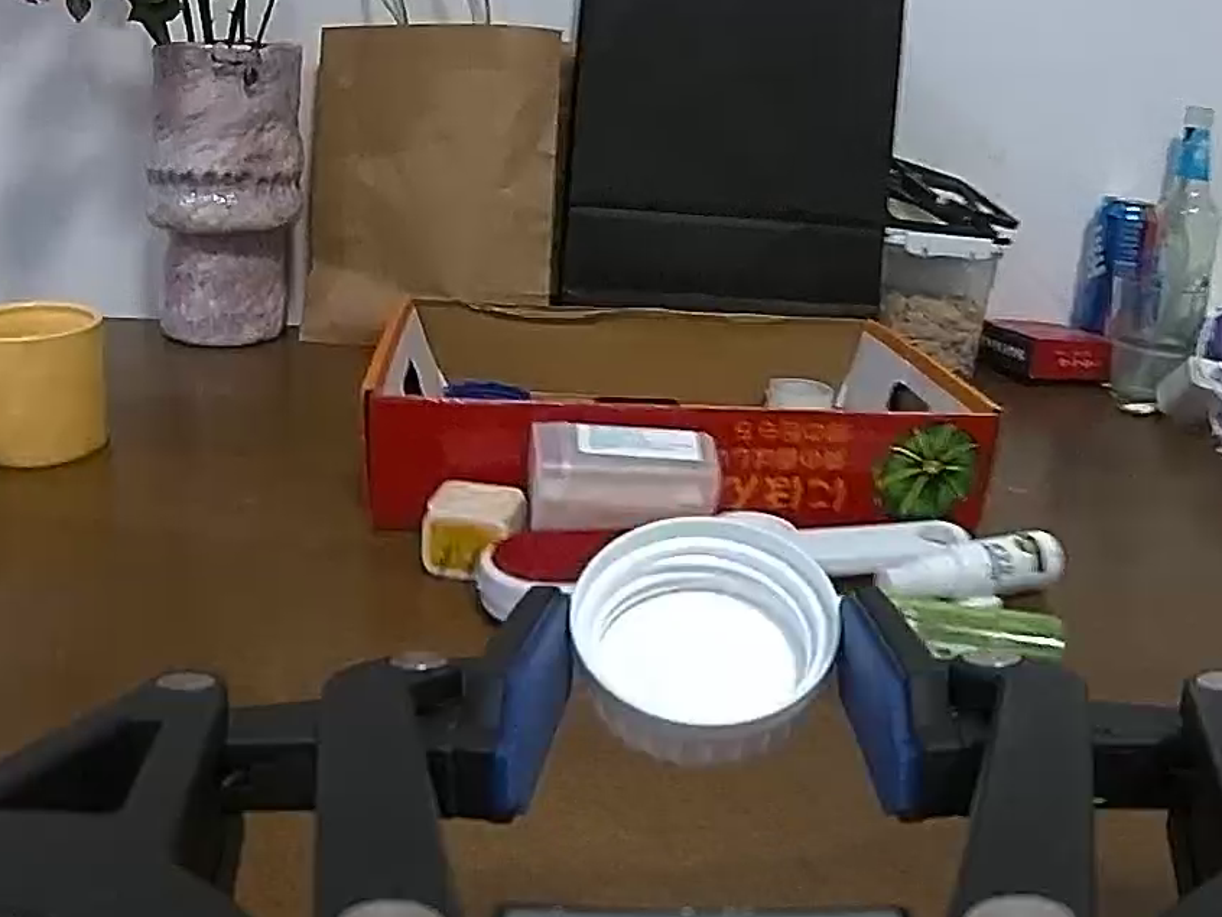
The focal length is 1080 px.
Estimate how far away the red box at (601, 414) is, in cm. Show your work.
Actual size: about 32.3 cm
Edges: (363, 415), (997, 413)
Size in pixels = sqrt((997 - 363)^2 + (415 - 413)^2) = 634 px
Distance from the camera = focal length * actual size / size in pixels = 1080 * 32.3 / 634 = 55.0 cm
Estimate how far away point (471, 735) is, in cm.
10.0
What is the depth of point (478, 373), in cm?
72.8
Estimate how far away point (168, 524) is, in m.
0.483
